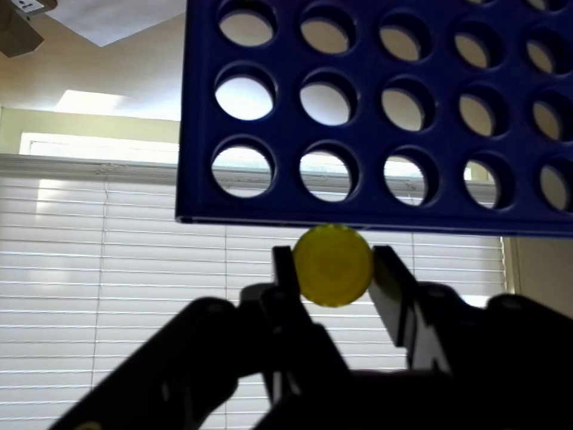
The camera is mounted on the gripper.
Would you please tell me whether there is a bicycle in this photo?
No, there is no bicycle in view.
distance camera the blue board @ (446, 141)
Approx. 187 mm
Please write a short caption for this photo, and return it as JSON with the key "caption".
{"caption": "A black gripper holds a yellow disc beneath a blue board with round holes, with window blinds behind."}
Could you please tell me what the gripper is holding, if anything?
A round yellow disc
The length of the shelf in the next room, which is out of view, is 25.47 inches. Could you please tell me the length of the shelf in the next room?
25.47 inches
